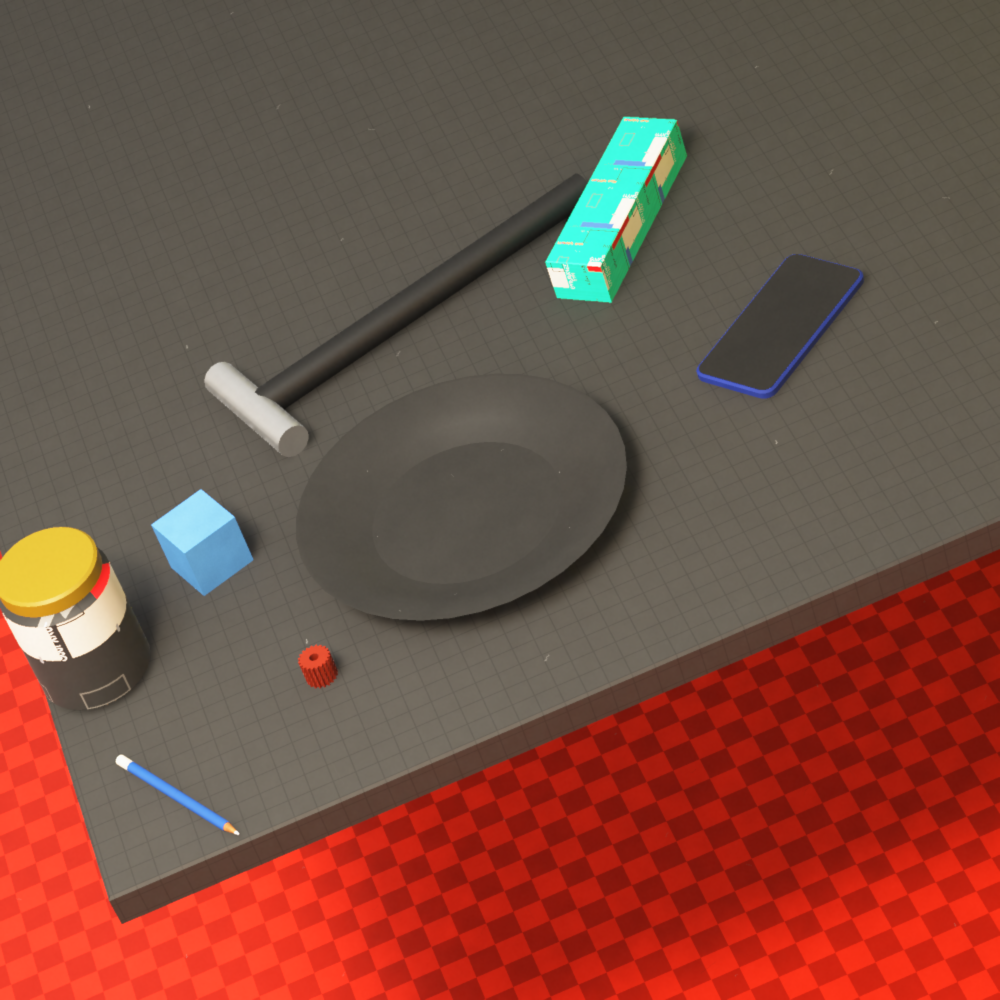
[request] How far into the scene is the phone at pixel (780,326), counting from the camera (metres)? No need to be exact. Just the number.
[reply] 2.5
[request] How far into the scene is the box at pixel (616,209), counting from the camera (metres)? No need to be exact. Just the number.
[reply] 2.5
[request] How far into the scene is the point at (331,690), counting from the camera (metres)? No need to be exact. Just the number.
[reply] 2.3
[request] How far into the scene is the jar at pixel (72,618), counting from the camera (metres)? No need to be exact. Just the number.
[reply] 2.3
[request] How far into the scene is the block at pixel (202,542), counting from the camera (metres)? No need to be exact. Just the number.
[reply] 2.4
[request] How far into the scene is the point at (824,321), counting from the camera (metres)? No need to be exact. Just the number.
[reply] 2.4
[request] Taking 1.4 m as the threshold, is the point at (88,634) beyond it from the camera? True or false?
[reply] True
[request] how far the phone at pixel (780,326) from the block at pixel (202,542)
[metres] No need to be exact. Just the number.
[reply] 0.5
